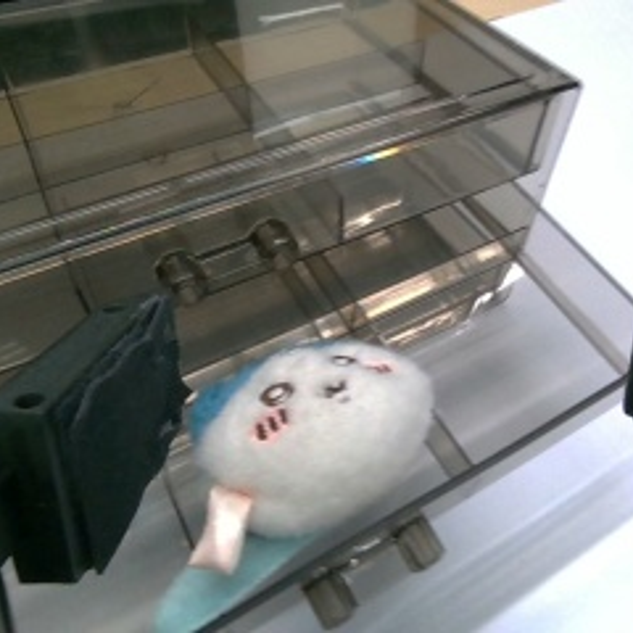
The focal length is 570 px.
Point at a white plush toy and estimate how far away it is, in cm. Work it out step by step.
Location: (309, 425)
Edge pixels: (214, 479), (428, 384)
Apparent size = √((428 - 214)² + (479 - 384)²) = 234 px
Physical size ≈ 5.9 cm
Depth = focal length × physical size / apparent size = 570 × 5.9 / 234 = 14.4 cm
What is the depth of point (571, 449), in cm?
21.0
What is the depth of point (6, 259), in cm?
12.1
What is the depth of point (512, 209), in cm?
20.4
